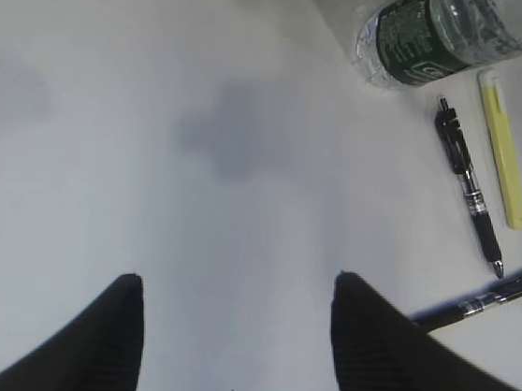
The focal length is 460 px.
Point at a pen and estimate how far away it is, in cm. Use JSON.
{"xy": [447, 123], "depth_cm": 34.2}
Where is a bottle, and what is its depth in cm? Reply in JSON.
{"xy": [457, 23], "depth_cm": 23.9}
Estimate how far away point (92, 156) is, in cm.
27.7
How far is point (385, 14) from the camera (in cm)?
29.3
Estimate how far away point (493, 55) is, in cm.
24.1
